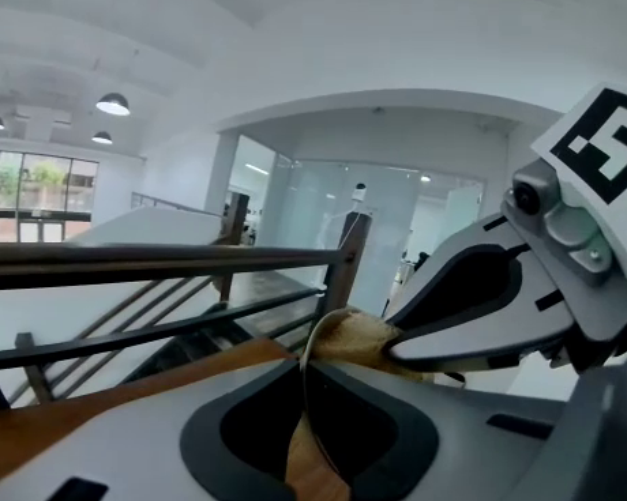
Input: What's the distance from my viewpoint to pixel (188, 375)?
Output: ~40.2 cm
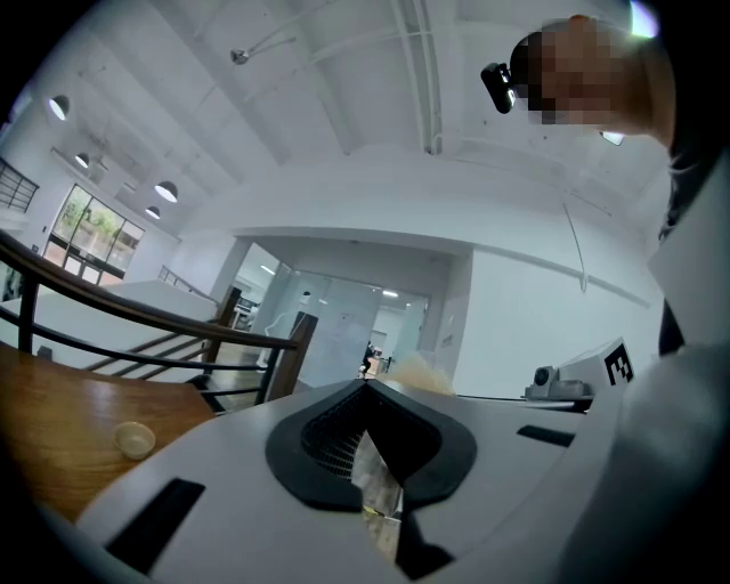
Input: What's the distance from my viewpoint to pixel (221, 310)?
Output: ~190.9 cm
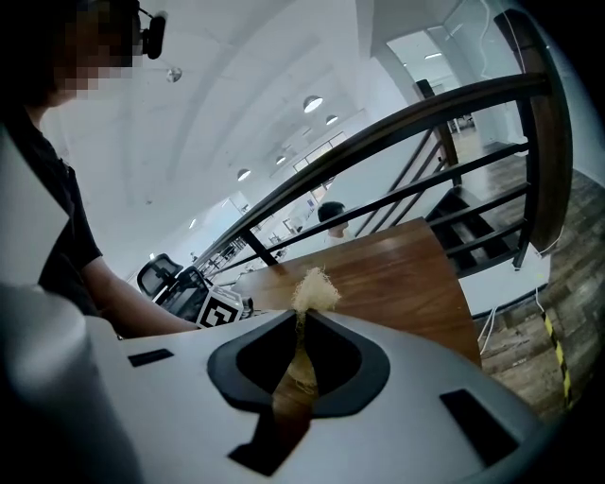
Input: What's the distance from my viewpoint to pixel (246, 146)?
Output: ~473.2 cm
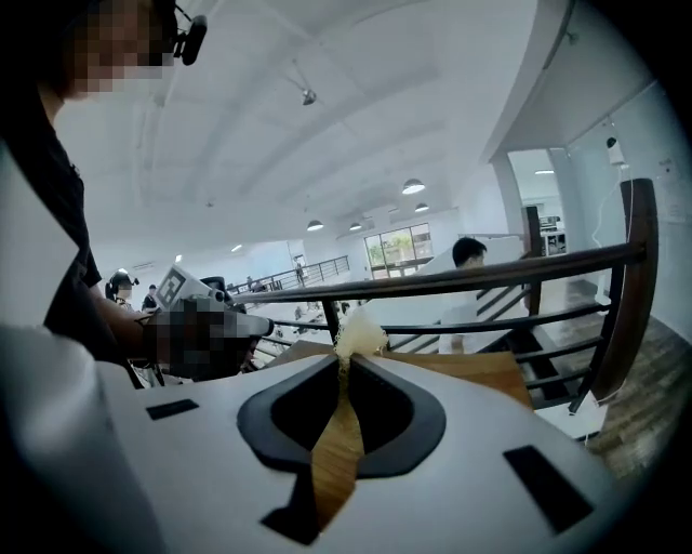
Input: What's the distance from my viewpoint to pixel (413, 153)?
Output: ~362.3 cm
